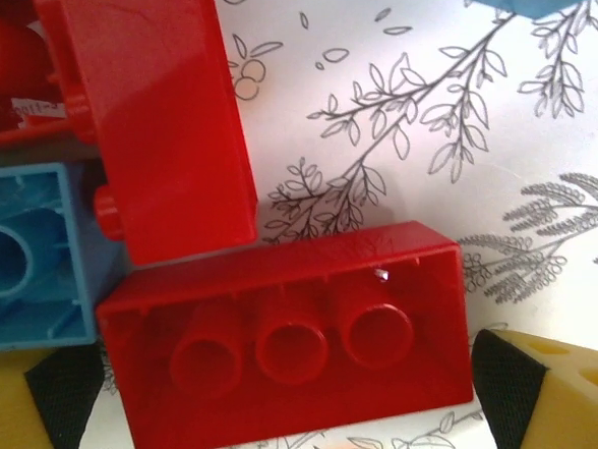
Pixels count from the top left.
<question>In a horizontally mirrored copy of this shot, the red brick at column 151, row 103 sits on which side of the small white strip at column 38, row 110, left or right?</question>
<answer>left</answer>
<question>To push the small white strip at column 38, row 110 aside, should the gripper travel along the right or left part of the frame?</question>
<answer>left</answer>
